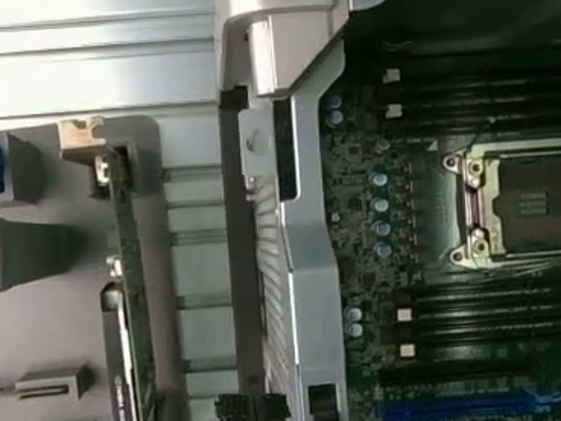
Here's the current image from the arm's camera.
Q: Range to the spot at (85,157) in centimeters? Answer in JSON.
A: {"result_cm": 26.9}
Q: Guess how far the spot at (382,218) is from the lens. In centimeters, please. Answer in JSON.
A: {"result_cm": 36.1}
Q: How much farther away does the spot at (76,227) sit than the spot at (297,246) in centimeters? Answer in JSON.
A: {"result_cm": 13.8}
